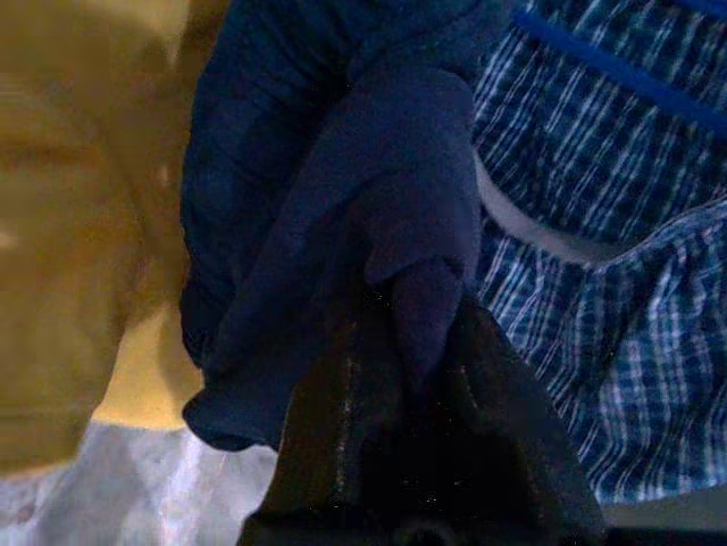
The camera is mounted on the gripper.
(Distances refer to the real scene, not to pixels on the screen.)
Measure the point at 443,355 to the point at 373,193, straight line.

Approx. 3.8 cm.

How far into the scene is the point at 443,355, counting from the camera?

Approx. 7.0 cm.

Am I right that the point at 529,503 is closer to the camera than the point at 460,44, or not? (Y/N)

Y.

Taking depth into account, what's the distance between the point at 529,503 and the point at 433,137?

Approx. 7.0 cm.

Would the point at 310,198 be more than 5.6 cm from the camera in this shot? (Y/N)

Y.

